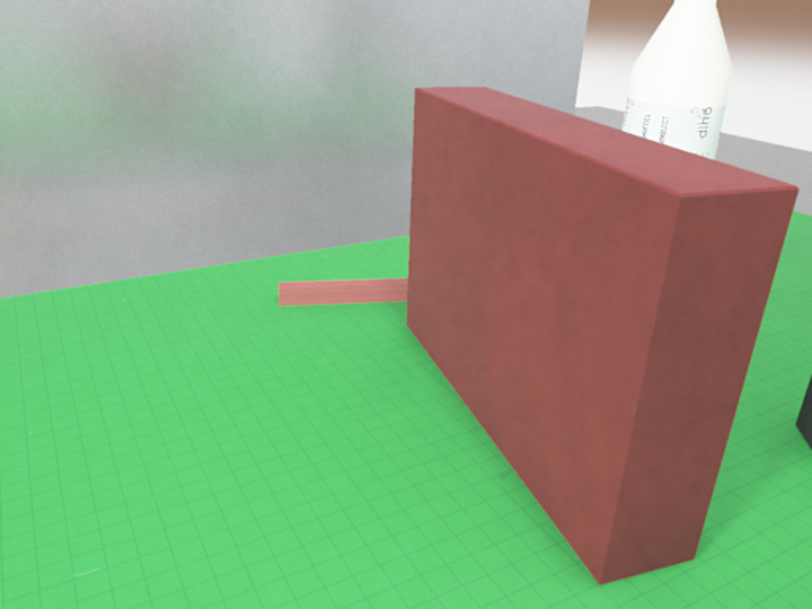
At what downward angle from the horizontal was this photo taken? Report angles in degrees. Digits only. 25
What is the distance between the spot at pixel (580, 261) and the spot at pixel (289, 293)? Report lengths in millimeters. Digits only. 249
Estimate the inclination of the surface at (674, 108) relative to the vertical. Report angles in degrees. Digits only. 1
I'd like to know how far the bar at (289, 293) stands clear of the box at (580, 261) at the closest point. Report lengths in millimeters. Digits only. 33
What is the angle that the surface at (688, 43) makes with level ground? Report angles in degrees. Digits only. 64
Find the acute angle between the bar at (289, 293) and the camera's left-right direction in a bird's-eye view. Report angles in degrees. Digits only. 9
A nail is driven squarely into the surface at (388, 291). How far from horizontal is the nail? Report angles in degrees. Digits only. 0
